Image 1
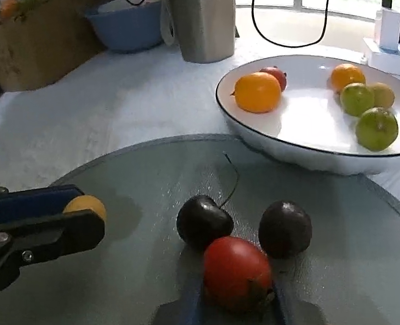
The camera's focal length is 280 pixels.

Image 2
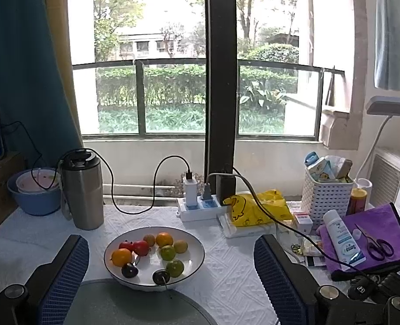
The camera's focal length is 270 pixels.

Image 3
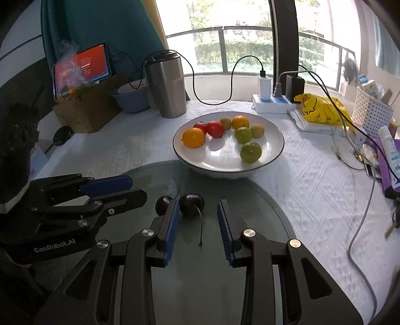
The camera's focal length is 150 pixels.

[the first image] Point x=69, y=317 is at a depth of 5 inches.
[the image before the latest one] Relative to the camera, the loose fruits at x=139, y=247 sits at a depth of 18 inches.
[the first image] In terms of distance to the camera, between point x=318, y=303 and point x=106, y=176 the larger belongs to point x=106, y=176.
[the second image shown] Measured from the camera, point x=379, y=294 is 13 inches away.
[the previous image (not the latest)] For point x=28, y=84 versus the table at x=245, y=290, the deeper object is point x=28, y=84.
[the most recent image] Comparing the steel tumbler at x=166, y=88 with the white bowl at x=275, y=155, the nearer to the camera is the white bowl.
